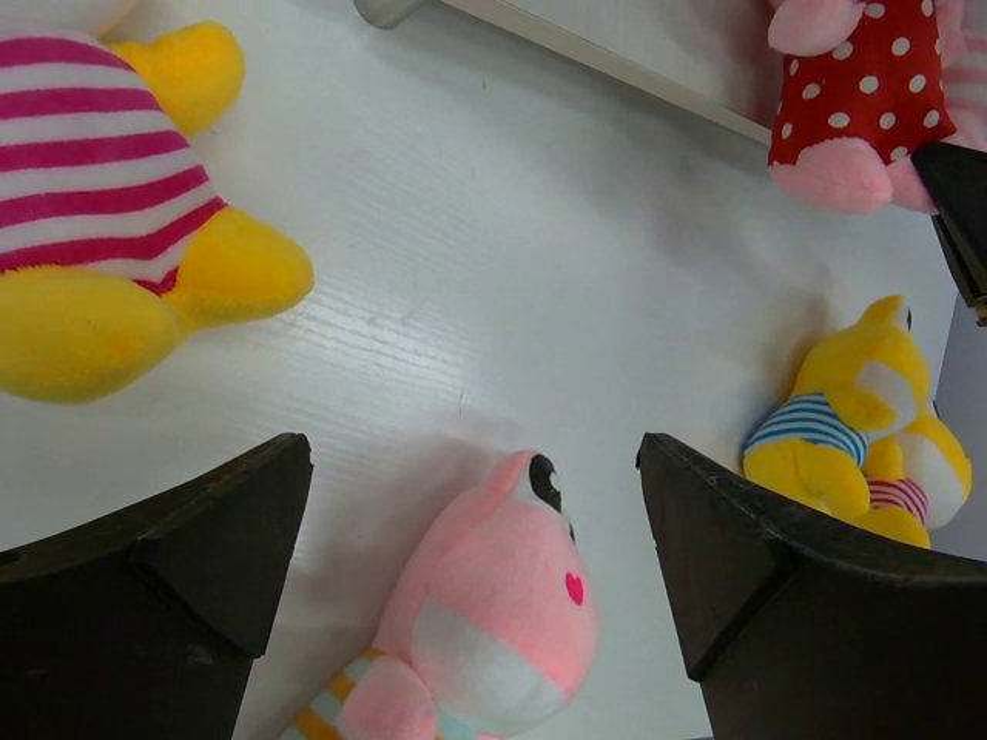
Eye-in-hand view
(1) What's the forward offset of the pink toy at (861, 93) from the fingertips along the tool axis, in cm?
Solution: Approximately 20.1 cm.
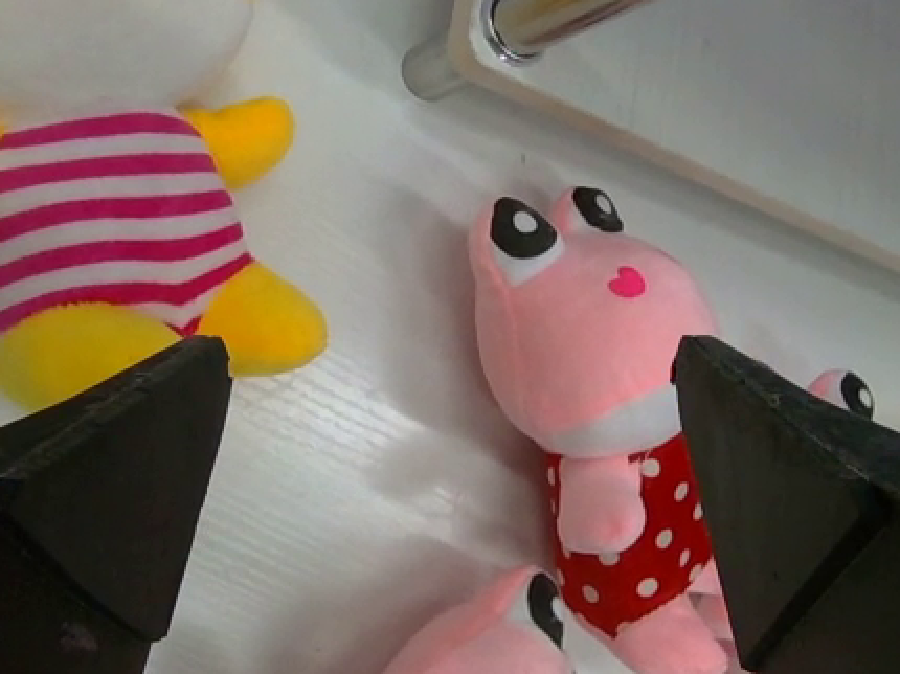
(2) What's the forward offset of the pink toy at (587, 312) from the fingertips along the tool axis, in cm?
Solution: Approximately 9.2 cm.
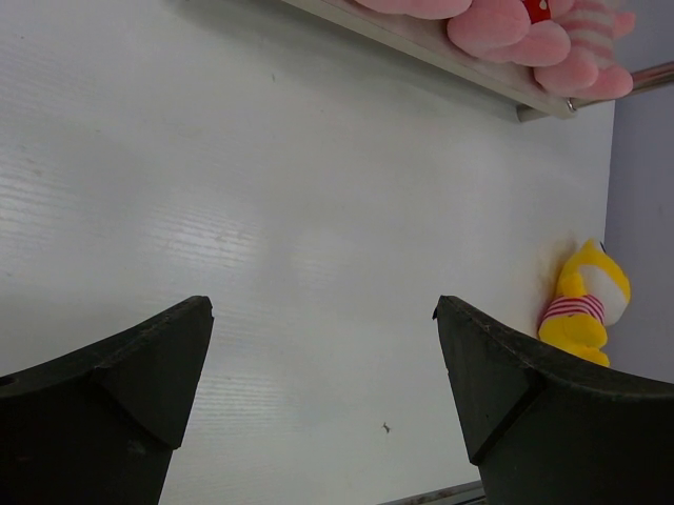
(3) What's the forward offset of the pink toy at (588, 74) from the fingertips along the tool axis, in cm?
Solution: Approximately 29.4 cm.
